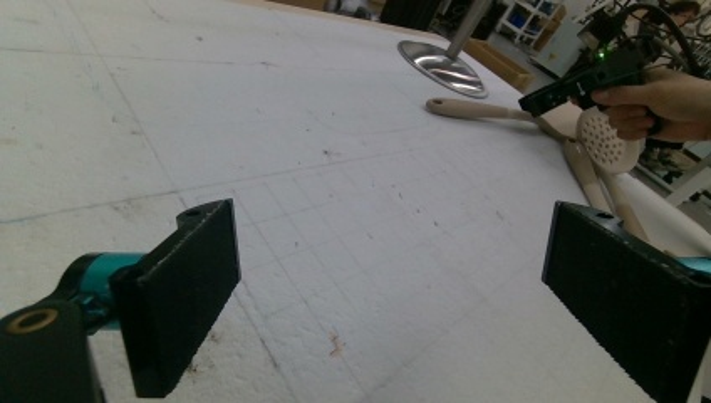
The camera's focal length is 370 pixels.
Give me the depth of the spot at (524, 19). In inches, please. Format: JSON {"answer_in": 152}
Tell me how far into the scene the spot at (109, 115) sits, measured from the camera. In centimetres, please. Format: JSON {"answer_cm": 20}
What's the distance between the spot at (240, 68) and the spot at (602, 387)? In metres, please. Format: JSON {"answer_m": 0.33}
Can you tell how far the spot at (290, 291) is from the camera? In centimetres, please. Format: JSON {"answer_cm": 17}
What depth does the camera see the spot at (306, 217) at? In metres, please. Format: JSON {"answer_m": 0.20}
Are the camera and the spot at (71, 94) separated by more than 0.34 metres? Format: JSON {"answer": false}
